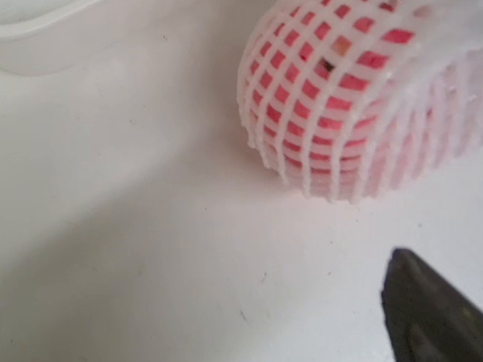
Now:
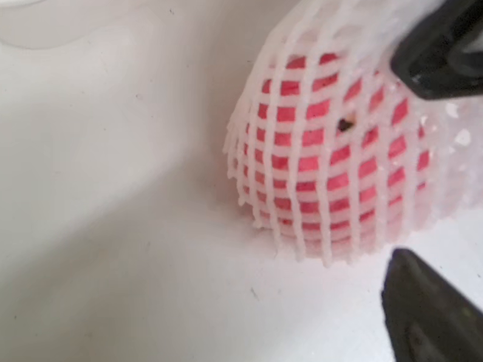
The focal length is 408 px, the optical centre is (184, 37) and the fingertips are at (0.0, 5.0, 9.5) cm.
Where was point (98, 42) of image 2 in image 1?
[93, 69]
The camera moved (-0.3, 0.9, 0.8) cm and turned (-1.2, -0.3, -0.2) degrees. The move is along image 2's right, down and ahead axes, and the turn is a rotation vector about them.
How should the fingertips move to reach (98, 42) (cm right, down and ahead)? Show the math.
Match in image 1: (93, 69)
Lens distortion: small, but non-square pixels can throw off triangulation
Depth ≈ 23.1 cm
Right of the camera = (x - centre x) * depth / focal length = (98 - 184) * 23.1 / 408 = -4.9 cm
Down from the camera = (y - centre y) * depth / focal length = (42 - 37) * 23.1 / 408 = 0.3 cm
From the fingertips = (right, down, depth) - fingertips = (-4.9, 0.3, 23.1) - (0.0, 5.0, 9.5) = (-4.9, -4.7, 13.6) cm
Is that point where the fingertips would close? no
